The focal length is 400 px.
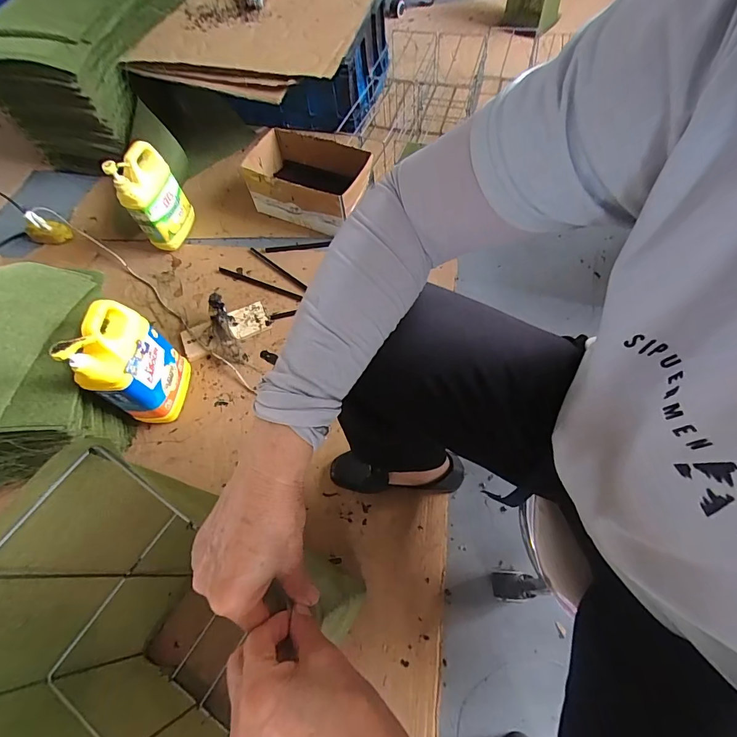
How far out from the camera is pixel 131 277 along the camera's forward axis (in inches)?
39.49

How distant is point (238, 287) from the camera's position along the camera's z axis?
0.968 m

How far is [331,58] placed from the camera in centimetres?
94.8

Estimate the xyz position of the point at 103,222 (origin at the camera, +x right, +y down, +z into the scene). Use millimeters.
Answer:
(-762, -419, 1150)

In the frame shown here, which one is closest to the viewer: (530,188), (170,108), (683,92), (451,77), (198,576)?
(683,92)

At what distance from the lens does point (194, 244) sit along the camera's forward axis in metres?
1.040

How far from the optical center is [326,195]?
90.9 centimetres

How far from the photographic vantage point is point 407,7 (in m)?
1.411

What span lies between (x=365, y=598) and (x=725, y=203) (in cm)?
68.4

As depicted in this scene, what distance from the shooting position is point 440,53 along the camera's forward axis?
119.5cm

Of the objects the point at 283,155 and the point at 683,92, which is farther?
the point at 283,155

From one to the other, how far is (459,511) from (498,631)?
0.185 meters

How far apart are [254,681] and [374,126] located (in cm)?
128.4

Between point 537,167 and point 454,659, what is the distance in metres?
0.690

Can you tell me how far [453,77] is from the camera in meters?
1.217

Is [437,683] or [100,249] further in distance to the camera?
[100,249]

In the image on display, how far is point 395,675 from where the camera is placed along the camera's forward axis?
0.608 m

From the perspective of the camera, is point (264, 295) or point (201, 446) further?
point (264, 295)

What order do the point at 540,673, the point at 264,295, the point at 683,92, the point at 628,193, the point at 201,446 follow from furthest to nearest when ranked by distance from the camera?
the point at 264,295 → the point at 201,446 → the point at 540,673 → the point at 628,193 → the point at 683,92

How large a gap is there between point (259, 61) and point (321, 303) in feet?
3.276

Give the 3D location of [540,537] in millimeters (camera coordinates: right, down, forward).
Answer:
(215, 211, 499)

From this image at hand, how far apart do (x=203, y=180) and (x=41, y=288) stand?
559 millimetres

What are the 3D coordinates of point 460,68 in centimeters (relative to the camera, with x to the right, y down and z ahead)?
(27.6, -90.6, 120.5)
